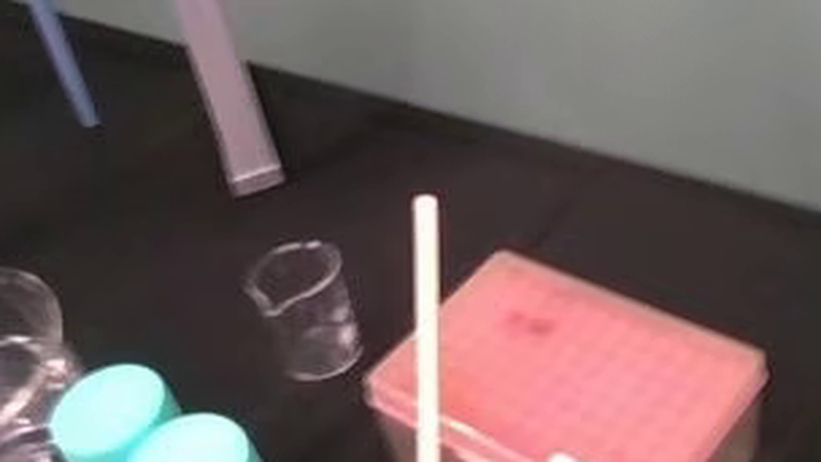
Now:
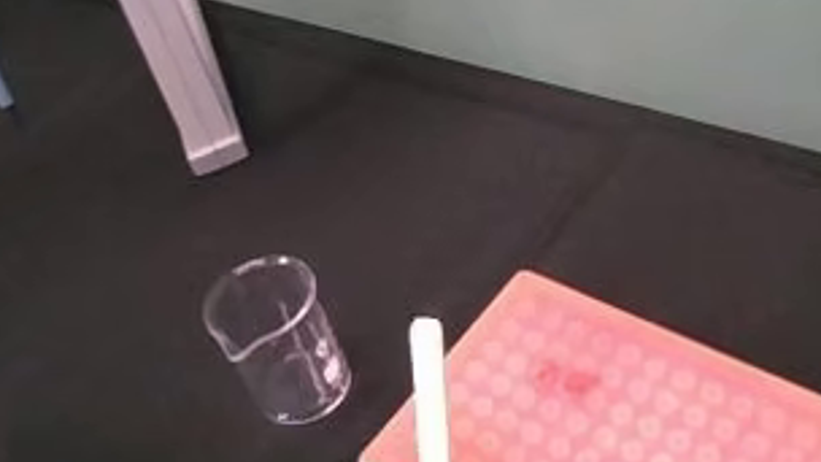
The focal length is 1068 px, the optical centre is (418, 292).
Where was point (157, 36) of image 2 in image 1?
[219, 81]
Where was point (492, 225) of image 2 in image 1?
[482, 237]
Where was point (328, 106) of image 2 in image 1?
[351, 146]
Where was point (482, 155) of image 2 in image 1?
[476, 185]
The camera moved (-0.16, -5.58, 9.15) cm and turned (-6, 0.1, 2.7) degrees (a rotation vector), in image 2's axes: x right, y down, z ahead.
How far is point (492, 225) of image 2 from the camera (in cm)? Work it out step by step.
Same point in image 1: (482, 237)
Lens distortion: small
Without the rotation = (482, 237) rotated by (6, -0.1, -2.7) degrees = (475, 121)
Disparity in y = 121 - 225 = -104 px
Pixels from centre = 121 - 292 = -171 px
Depth = (focal length × move down - pixels from centre × move ahead) / disparity = (1068 × (-5.58) - (-171) × 9.15) / (-104) = (-5959.44 - (-1564.65)) / (-104) = -4394.79 / (-104) = 42.3 cm
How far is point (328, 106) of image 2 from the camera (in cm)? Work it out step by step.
Same point in image 1: (351, 146)
Lens distortion: small
Without the rotation = (351, 146) rotated by (6, -0.1, -2.7) degrees = (338, 33)
Disparity in y = 33 - 106 = -73 px
Pixels from centre = 33 - 292 = -259 px
Depth = (focal length × move down - pixels from centre × move ahead) / disparity = (1068 × (-5.58) - (-259) × 9.15) / (-73) = (-5959.44 - (-2369.85)) / (-73) = -3589.59 / (-73) = 49.2 cm
